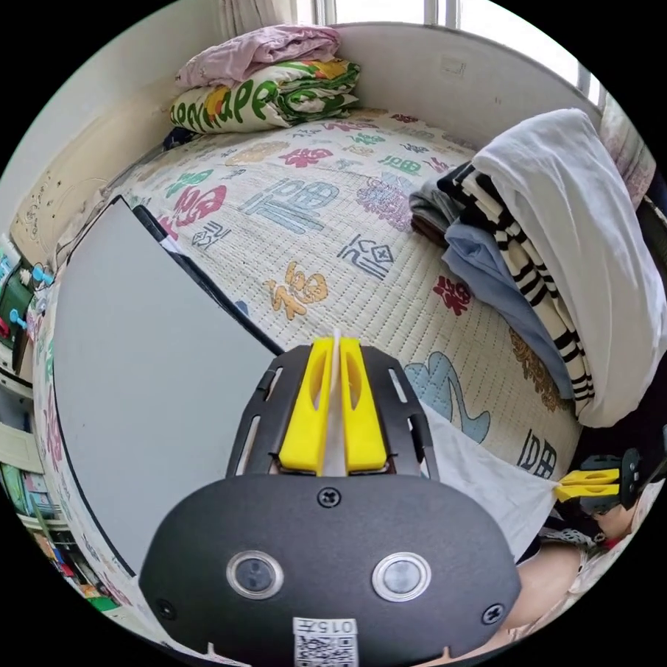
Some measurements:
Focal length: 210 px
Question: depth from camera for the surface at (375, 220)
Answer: 369 millimeters

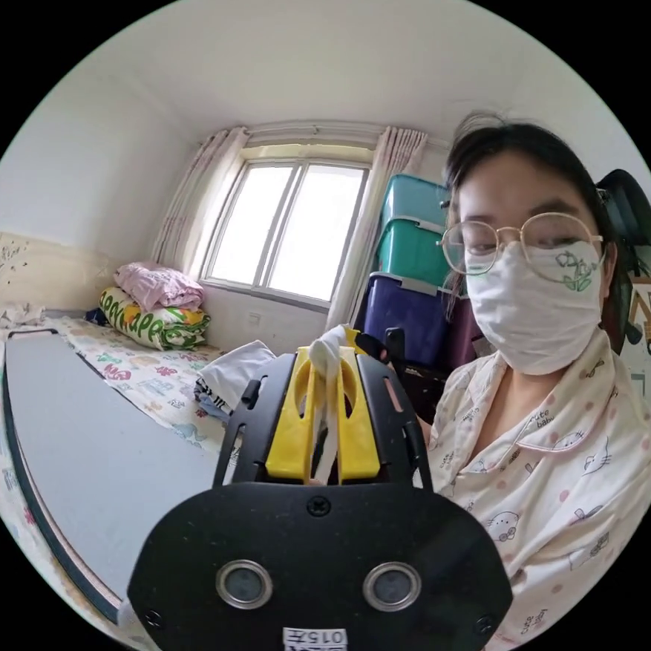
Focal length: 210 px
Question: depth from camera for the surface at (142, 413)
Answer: 623 millimeters

